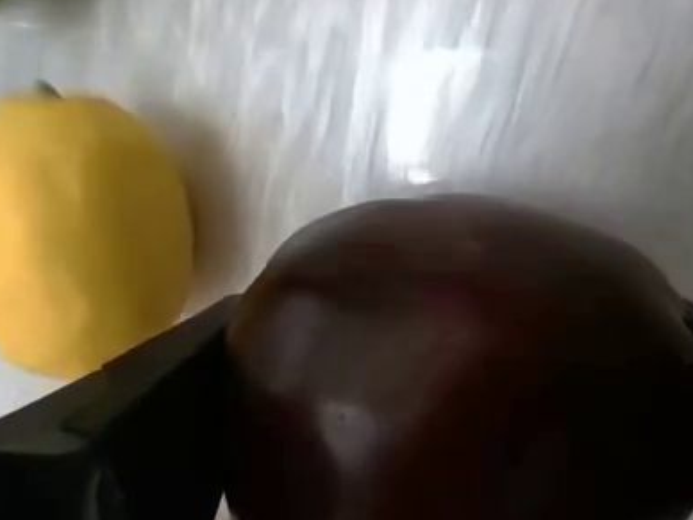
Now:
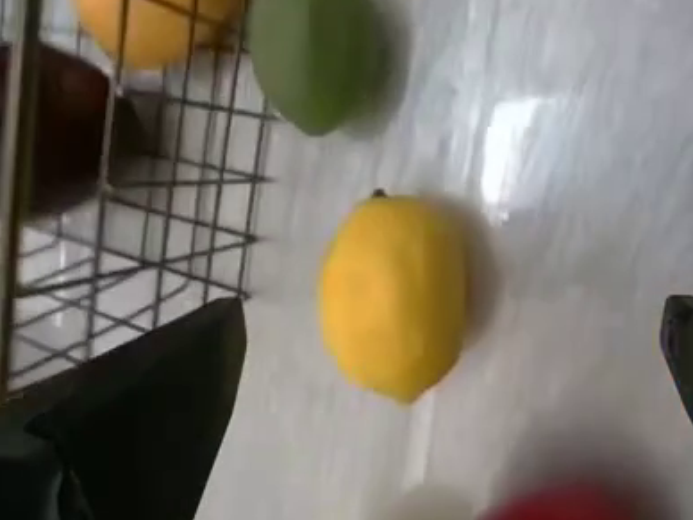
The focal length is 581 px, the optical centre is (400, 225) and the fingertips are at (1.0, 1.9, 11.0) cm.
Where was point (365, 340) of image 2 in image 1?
[3, 298]
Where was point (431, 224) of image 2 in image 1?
[110, 132]
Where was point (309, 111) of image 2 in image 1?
out of view
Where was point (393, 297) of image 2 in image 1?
[29, 236]
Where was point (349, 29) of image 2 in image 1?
out of view
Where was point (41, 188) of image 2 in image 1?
out of view
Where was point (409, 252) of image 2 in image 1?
[57, 171]
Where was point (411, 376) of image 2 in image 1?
[80, 350]
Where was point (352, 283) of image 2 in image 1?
out of view
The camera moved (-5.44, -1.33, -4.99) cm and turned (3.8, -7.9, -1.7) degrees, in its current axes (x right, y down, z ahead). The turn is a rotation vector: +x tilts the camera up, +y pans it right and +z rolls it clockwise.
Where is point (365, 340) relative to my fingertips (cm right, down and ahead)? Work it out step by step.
Match in image 1: (3, 298)
Lens distortion: small
With the camera's turn undone = (3, 298) rotated by (-3.8, 7.9, 1.7) degrees = (106, 320)
Parallax in x = 106 - 365 = -259 px
Pixels from centre = 106 - 400 = -294 px
Depth = (focal length × move right - pixels from centre × move ahead) / parallax = (581 × (-5.44) - (-294) × (-4.99)) / (-259) = (-3160.64 - 1467.06) / (-259) = -4627.7 / (-259) = 17.9 cm
Right of the camera = (x - centre x) × depth / focal length = (365 - 400) × 17.9 / 581 = -1.1 cm
Down from the camera = (y - centre y) × depth / focal length = (340 - 225) × 17.9 / 581 = 3.5 cm
Offset = (right, down, depth) - fingertips = (-1.1, 3.5, 17.9) - (1.0, 1.9, 11.0) = (-2.1, 1.6, 6.9) cm
Between the fingers? no
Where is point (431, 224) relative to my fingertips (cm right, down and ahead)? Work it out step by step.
Match in image 1: (110, 132)
Lens distortion: small
With the camera's turn undone = (110, 132) rotated by (-3.8, 7.9, 1.7) degrees = (208, 168)
Parallax in x = 208 - 431 = -223 px
Pixels from centre = 208 - 400 = -192 px
Depth = (focal length × move right - pixels from centre × move ahead) / parallax = (581 × (-5.44) - (-192) × (-4.99)) / (-223) = (-3160.64 - 958.08) / (-223) = -4118.72 / (-223) = 18.5 cm
Right of the camera = (x - centre x) × depth / focal length = (431 - 400) × 18.5 / 581 = 1.0 cm
Down from the camera = (y - centre y) × depth / focal length = (224 - 225) × 18.5 / 581 = 0.0 cm
Offset = (right, down, depth) - fingertips = (1.0, 0.0, 18.5) - (1.0, 1.9, 11.0) = (0.0, -1.9, 7.5) cm
Between the fingers? no
